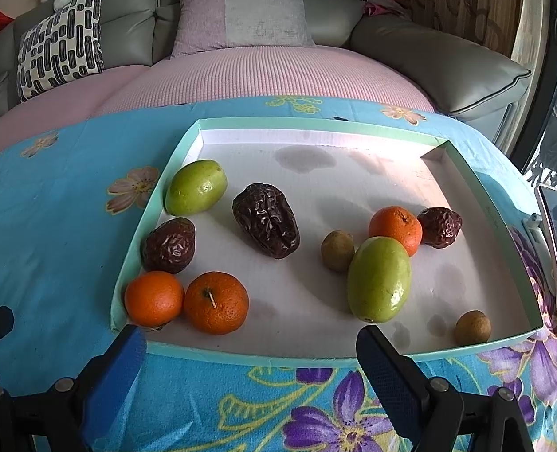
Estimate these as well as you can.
Prompt: Need to know the nearer one: the point at (388, 110) or the shallow teal-rimmed tray at (339, 128).
Response: the shallow teal-rimmed tray at (339, 128)

Prompt: distance from camera to the point at (193, 131) (centimeters)?
Response: 25.9 cm

Prompt: closer one? the point at (190, 313) / the point at (54, 288)
Response: the point at (190, 313)

Prompt: Need depth of the point at (200, 394) from the camera. (Unit: centimeters)
Response: 12.3 cm

Prompt: closer one? the point at (115, 50) / the point at (298, 207)
Response: the point at (298, 207)

Prompt: distance the point at (200, 394) and the shallow teal-rimmed tray at (339, 128)
(Unit: centimeters)
Response: 27.1 cm

